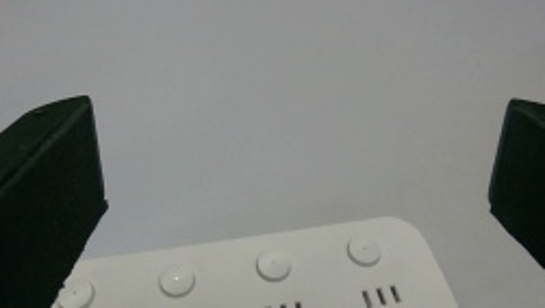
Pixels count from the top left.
Query: Depth reading at point column 233, row 53? (in cm) A rough figure will do.
Result: About 38 centimetres.
Query: distance camera point column 96, row 267
(in cm) A rough figure will do.
Result: About 21 centimetres.
Query: Does point column 103, row 116 appear closer to the camera than point column 16, row 174 in this picture? Answer yes or no.
Result: No.
Query: Checking: how far is point column 250, row 107 from my camera right now? (in cm) A rough figure will do.
Result: About 33 centimetres.
Query: point column 148, row 83 further than 20 centimetres from cam
Answer yes or no.
Result: Yes.
Query: Estimate the true distance between point column 250, row 107 and point column 313, row 42. (in cm) A rough figure will do.
Result: About 10 centimetres.
Query: Give me the depth of point column 313, row 42. (in cm) A rough figure will do.
Result: About 39 centimetres.
